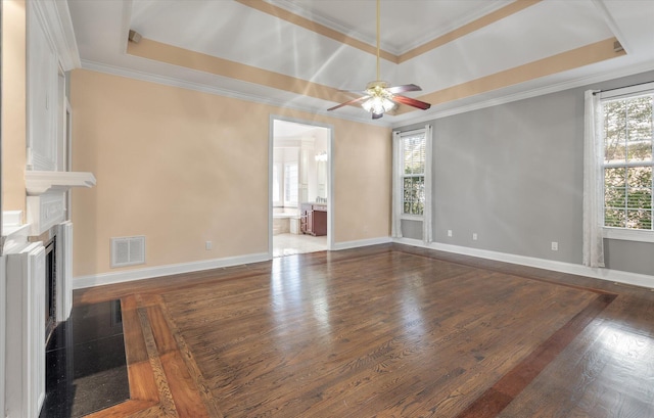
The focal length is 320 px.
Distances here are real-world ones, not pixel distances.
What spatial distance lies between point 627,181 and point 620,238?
2.50ft

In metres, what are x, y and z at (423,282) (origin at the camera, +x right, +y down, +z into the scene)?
(1.27, 0.97, 4.19)

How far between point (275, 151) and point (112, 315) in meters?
8.04

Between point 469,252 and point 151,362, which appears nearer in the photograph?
point 151,362

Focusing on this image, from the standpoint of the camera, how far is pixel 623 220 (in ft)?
13.9

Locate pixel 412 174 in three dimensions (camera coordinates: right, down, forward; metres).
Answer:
(1.89, -0.77, 7.05)

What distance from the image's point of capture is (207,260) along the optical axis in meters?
4.88

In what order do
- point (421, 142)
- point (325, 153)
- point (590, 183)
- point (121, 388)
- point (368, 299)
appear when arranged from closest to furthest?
point (121, 388), point (368, 299), point (590, 183), point (421, 142), point (325, 153)

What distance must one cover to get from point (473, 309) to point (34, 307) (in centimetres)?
344

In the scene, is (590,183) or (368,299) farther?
(590,183)

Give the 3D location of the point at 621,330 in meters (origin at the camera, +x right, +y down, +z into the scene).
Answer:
(2.57, 1.06, 2.77)

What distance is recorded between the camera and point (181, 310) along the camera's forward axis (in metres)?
3.21

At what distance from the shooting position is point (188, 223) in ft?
15.4

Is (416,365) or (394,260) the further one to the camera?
(394,260)

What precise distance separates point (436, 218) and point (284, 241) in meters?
3.49

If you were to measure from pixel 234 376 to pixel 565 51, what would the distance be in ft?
17.6

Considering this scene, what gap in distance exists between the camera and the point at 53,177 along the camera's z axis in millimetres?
2033

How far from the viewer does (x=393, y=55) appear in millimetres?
5566

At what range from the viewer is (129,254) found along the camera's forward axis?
4.23m

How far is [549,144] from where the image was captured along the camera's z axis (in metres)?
4.87

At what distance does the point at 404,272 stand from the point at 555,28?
12.2 ft

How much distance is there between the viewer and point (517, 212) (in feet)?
17.3

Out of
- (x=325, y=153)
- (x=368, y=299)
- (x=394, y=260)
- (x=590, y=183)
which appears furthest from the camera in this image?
(x=325, y=153)
